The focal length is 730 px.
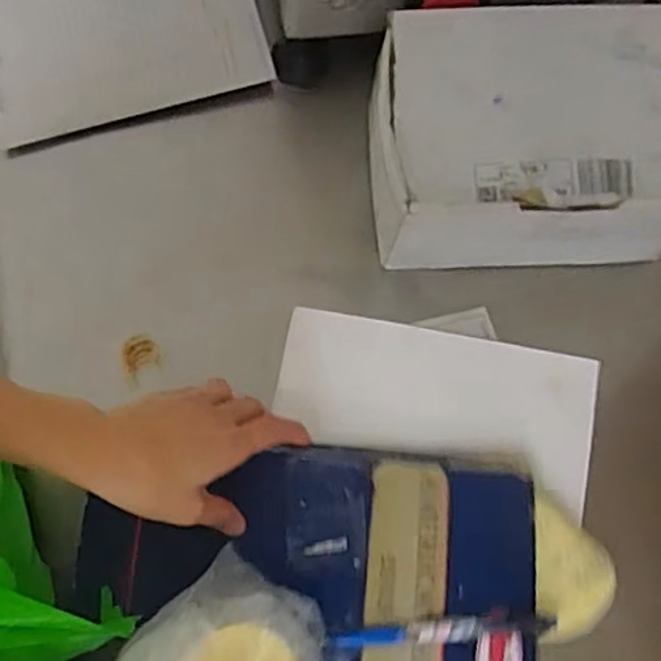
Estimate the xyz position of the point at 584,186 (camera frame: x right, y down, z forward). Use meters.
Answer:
(0.156, -0.087, 0.471)

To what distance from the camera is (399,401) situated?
1.697 feet

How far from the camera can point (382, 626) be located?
0.421 metres

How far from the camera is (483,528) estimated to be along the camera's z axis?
0.445 metres

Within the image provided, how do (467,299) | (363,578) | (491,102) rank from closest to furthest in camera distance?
1. (363,578)
2. (491,102)
3. (467,299)

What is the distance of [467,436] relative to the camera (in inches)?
20.27

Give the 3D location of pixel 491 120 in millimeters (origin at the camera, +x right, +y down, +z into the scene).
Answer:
(100, -130, 481)

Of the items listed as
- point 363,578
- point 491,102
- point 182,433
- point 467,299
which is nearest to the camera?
point 182,433

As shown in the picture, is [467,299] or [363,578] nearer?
[363,578]

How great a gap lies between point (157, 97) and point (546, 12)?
0.275 meters

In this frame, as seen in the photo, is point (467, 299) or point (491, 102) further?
point (467, 299)

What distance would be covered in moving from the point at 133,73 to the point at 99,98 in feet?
0.104

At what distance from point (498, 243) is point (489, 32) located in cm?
13.2

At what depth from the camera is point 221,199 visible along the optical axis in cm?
56.8

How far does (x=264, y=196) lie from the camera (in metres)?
0.568

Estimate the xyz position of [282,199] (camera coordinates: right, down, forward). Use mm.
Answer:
(-37, -98, 567)

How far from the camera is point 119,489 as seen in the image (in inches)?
14.45

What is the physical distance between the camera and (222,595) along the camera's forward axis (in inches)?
15.13

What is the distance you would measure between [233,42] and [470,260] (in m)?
0.242

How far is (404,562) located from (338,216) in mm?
258

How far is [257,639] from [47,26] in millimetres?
484

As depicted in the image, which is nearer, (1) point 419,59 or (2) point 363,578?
(2) point 363,578

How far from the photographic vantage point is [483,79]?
0.488 m
